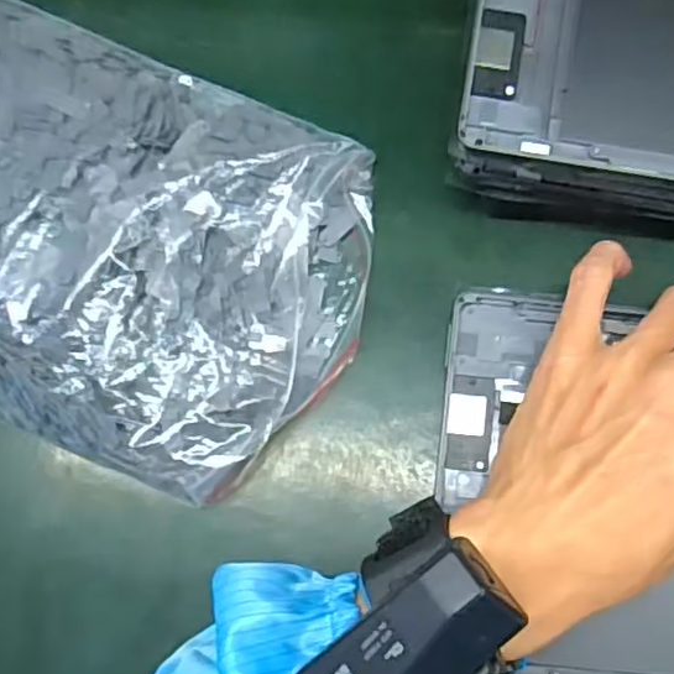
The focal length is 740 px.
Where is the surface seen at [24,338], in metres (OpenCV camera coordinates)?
(-0.129, 0.004, 0.341)

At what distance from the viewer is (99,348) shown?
33.6 cm

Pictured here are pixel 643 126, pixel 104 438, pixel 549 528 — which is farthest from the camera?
pixel 104 438

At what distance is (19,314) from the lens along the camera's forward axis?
1.123ft

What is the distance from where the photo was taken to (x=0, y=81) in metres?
0.370

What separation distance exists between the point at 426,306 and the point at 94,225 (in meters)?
0.150

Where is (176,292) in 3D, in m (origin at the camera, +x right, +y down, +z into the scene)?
(-0.068, -0.017, 0.349)

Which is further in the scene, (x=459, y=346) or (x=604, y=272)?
(x=459, y=346)

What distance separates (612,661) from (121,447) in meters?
0.230

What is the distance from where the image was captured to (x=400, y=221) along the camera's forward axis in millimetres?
363

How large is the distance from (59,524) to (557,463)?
8.93 inches

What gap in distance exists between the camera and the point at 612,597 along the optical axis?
24.2 centimetres

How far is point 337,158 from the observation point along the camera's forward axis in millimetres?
361

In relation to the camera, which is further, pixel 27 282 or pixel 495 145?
pixel 27 282

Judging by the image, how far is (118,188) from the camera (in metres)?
0.355

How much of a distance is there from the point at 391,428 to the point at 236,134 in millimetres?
154

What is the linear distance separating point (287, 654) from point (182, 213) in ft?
0.662

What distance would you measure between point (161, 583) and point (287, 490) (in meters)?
0.068

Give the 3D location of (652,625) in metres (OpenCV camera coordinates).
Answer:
(0.133, 0.121, 0.280)

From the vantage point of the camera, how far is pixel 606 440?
0.244 m

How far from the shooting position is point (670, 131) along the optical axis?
0.989 feet

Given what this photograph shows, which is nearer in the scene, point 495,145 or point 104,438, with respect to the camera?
point 495,145

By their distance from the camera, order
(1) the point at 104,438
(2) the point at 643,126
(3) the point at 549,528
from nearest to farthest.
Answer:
(3) the point at 549,528 → (2) the point at 643,126 → (1) the point at 104,438
